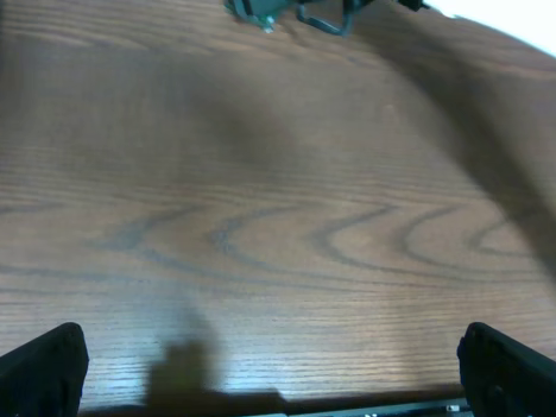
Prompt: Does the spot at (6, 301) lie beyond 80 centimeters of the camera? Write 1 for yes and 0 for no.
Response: 0

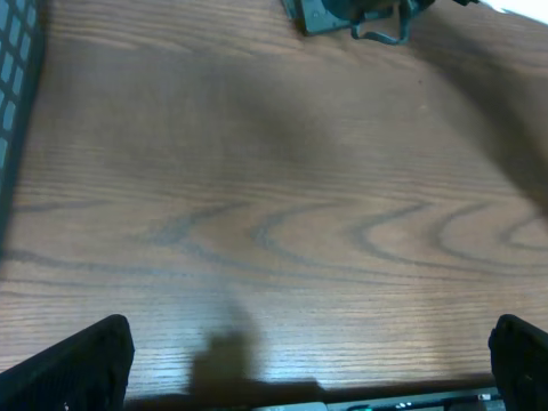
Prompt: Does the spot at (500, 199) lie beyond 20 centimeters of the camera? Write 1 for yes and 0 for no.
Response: 1

